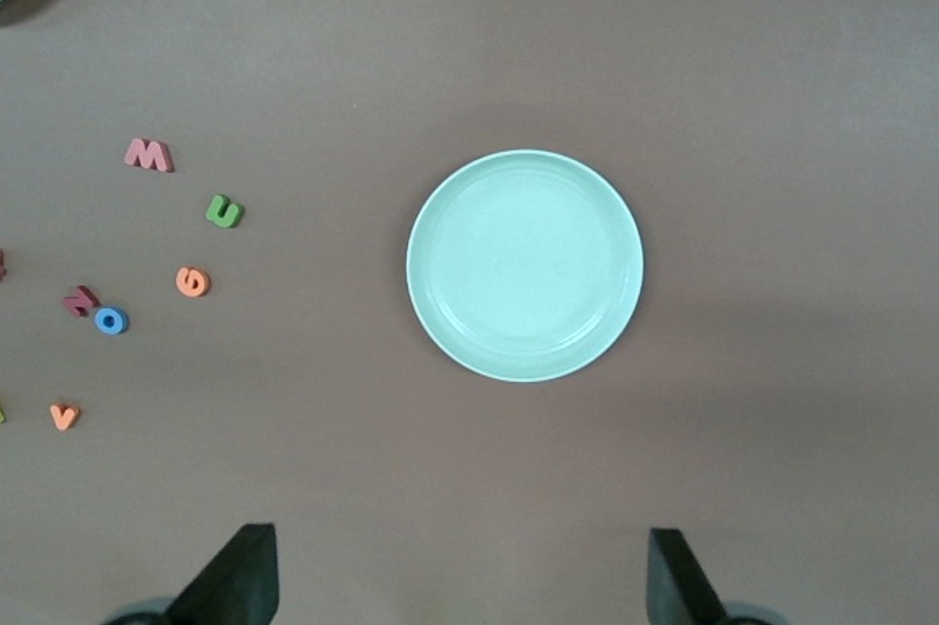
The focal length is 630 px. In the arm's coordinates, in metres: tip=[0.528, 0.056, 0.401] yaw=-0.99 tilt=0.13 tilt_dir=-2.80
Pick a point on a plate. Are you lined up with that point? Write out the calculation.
Plate: pixel (526, 257)
Going straight down, the gripper lands at: (506, 272)
Error right in the picture: about 0.017 m
Error up in the picture: about 0.014 m
Picture right, in the arm's axes = (cos(yaw), sin(yaw)) = (cos(-0.99), sin(-0.99)) = (0.549, -0.836)
Picture up, in the arm's axes = (-sin(yaw), cos(yaw)) = (0.836, 0.549)
Move = error right * picture right + error up * picture up = 0.017 * (0.549, -0.836) + 0.014 * (0.836, 0.549) = (0.021, -0.007) m
Target = tip + move = (0.528, 0.056) + (0.021, -0.007) = (0.549, 0.049) m
Distance to move = sqrt(0.021^2 + (-0.007)^2) = 0.022 m
Lined up (within 0.02 m)? 0.022 >= 0.02, so no
